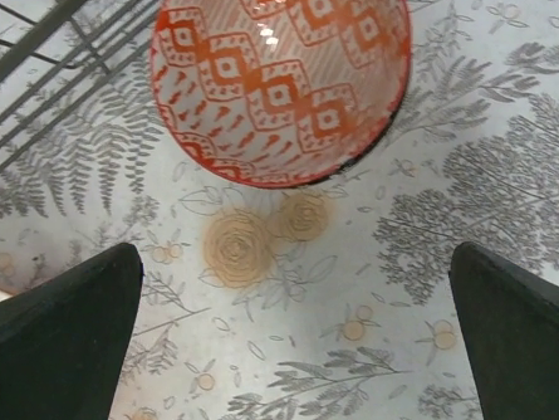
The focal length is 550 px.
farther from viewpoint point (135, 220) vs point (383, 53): Point (135, 220)
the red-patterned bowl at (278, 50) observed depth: 27.9 centimetres
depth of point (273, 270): 30.5 centimetres
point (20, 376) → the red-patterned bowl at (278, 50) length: 22.4 centimetres
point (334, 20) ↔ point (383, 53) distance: 3.6 centimetres
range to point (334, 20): 26.6 centimetres
